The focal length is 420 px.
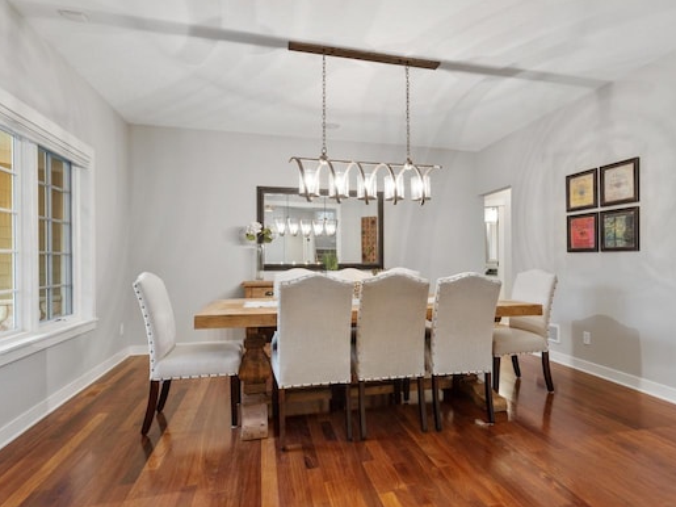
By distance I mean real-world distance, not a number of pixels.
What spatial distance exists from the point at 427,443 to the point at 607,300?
7.32 ft

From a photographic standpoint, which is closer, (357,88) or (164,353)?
(164,353)

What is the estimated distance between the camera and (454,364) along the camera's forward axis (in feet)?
8.69

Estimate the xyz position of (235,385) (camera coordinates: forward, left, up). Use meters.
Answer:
(2.77, 0.65, -0.85)

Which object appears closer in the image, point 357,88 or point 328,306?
point 328,306

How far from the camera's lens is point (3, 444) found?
8.22ft

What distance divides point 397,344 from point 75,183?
9.96 ft

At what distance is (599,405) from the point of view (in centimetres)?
290

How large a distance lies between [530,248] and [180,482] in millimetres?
3951

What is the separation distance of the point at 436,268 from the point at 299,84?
10.1 feet

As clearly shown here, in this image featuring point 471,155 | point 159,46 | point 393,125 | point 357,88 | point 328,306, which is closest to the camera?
point 328,306

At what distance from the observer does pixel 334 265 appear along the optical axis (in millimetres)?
4760

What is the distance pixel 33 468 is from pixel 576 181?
4475 mm

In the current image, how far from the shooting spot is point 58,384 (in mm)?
3170

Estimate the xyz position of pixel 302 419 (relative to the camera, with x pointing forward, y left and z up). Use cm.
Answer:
(284, 23, -110)

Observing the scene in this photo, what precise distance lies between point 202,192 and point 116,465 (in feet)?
10.9

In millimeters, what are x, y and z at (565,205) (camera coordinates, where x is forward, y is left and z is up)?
(3972, -2236, 472)

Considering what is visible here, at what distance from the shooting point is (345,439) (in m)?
2.50

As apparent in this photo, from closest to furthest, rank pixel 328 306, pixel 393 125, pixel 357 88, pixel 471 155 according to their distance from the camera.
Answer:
pixel 328 306, pixel 357 88, pixel 393 125, pixel 471 155

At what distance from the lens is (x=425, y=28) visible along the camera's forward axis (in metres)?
2.67

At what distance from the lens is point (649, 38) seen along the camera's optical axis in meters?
2.70

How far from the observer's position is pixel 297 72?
3.38 meters

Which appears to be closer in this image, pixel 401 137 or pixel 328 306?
pixel 328 306
